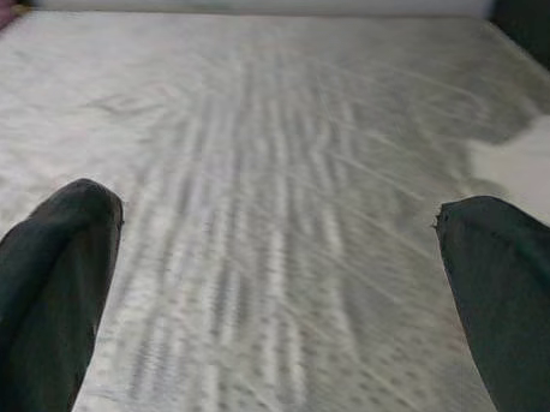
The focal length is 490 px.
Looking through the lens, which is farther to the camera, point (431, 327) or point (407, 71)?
point (407, 71)

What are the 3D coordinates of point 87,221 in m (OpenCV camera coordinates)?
(-0.031, 0.003, 0.080)

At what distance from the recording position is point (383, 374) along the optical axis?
0.488m

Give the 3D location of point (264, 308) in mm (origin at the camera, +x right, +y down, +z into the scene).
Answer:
(-12, 111, 538)

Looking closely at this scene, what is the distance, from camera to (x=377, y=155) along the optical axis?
0.786m

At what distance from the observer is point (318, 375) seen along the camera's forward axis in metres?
0.481

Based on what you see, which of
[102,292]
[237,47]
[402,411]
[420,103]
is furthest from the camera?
[237,47]

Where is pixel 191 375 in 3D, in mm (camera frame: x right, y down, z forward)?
(-80, 162, 471)

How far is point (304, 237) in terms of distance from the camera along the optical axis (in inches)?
24.81

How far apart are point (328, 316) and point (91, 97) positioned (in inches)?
24.72

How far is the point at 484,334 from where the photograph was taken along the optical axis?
0.090 m

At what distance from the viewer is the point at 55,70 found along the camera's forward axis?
982 millimetres

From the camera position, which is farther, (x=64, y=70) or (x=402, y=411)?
(x=64, y=70)

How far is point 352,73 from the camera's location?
3.329 ft

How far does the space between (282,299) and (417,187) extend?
11.59 inches

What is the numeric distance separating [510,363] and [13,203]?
0.696 meters

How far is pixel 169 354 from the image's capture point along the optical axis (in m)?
0.485

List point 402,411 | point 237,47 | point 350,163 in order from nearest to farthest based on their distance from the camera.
point 402,411
point 350,163
point 237,47

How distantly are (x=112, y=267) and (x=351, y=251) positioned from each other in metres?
0.534

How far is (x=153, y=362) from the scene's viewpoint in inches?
18.82

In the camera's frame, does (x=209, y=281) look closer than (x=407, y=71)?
Yes

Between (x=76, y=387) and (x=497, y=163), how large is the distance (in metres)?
0.689

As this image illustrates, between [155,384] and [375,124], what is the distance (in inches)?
22.88
